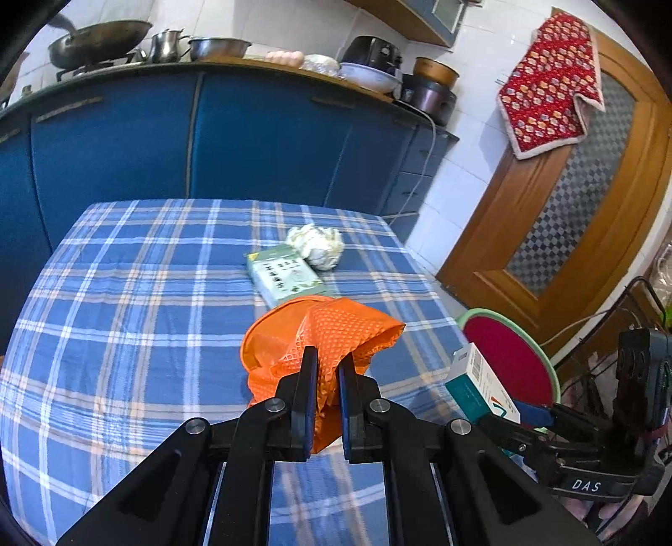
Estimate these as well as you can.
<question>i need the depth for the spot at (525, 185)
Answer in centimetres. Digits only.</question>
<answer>88.5</answer>
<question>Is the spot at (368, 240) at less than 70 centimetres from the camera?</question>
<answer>yes</answer>
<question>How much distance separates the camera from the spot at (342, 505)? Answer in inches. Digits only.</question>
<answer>5.4</answer>
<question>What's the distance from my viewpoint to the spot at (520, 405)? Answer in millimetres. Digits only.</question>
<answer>163</answer>
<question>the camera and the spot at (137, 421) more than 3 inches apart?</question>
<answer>yes</answer>
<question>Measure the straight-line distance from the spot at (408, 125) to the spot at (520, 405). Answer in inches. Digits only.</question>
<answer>39.7</answer>
